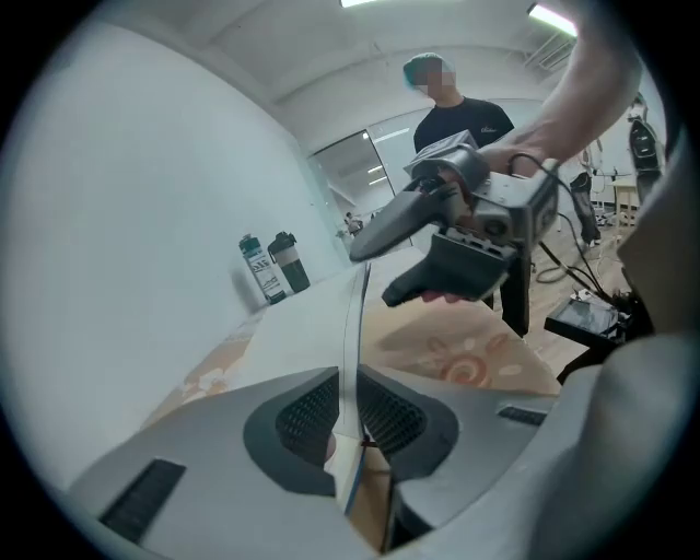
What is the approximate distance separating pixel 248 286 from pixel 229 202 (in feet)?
1.158

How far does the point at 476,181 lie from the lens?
0.099m

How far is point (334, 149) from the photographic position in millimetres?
2074

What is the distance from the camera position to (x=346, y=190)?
293.9 centimetres

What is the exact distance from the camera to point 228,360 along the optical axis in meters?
0.266

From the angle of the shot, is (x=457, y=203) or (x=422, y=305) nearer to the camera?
(x=457, y=203)

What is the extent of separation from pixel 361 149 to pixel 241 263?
2.708m

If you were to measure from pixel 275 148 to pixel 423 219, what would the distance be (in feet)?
5.063

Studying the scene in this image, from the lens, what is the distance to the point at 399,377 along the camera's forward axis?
0.080m

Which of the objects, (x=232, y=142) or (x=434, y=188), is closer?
(x=434, y=188)

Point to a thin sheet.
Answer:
[351, 327]

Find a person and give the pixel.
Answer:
(461, 111)

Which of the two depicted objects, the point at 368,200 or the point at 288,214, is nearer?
the point at 288,214

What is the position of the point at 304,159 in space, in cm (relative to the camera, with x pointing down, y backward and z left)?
(-151.0, -176.0, 55.9)

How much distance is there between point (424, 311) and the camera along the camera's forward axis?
0.193 m

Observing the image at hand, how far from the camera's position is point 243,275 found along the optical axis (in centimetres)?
53.9

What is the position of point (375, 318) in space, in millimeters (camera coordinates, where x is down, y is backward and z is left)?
(55, -223, -37)

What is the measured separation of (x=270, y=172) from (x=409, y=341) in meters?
1.224

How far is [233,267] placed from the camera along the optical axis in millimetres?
505
